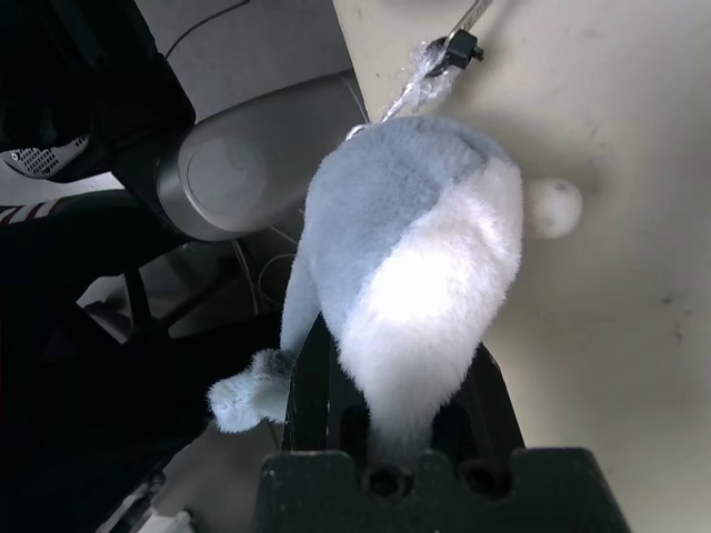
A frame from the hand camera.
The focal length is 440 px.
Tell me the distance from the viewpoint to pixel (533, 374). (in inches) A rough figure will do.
6
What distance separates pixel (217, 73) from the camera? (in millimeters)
1021
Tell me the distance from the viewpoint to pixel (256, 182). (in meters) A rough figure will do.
0.31
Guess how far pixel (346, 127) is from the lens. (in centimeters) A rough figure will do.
34
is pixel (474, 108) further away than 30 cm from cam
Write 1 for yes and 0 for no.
0
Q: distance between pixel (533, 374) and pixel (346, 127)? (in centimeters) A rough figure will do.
24
